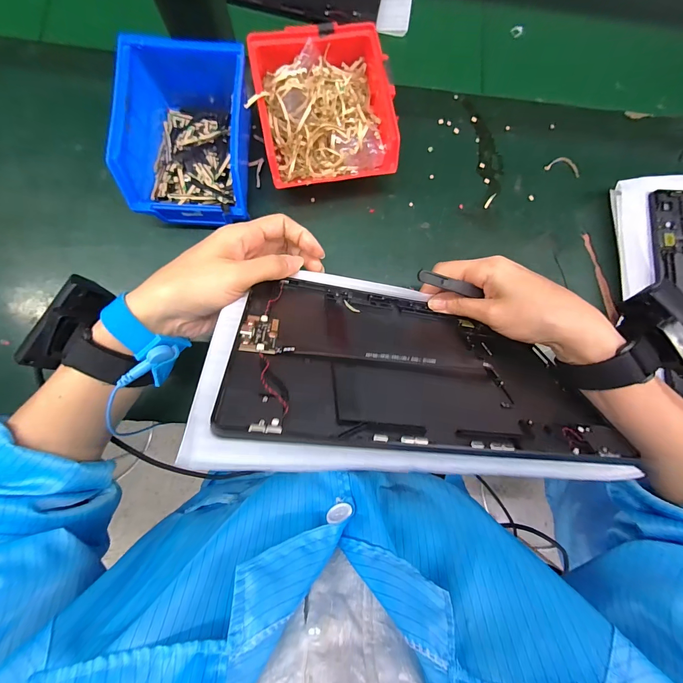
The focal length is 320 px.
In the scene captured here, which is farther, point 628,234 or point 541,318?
point 628,234

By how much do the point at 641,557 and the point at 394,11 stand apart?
1.885 feet

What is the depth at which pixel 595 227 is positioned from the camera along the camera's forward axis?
1.180 feet

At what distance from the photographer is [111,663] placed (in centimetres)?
14.5

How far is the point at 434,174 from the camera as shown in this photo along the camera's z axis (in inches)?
13.97

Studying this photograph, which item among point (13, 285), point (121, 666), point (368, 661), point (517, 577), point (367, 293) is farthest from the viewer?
point (13, 285)

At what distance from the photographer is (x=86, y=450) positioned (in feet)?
0.742

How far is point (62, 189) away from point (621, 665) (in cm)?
55.0

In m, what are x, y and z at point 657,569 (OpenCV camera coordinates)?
(0.196, 0.141, 0.200)

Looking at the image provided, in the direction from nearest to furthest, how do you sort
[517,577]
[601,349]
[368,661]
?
[368,661] → [517,577] → [601,349]

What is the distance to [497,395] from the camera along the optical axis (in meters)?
0.208

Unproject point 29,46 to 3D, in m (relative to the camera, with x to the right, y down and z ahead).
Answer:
(-0.329, -0.311, 0.338)

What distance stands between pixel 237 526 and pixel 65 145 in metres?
0.413

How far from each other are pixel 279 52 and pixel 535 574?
461 millimetres

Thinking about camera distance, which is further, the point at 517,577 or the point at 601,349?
the point at 601,349

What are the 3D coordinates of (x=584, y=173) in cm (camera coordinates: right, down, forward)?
(28.2, -19.6, 36.4)

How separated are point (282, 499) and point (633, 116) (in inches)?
22.06

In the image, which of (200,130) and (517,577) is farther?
(200,130)

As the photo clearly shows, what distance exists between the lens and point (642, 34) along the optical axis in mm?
427

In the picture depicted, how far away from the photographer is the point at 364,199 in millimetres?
350

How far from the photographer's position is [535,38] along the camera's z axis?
0.394 metres

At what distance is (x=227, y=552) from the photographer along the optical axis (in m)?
0.201

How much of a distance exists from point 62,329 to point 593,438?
346 millimetres
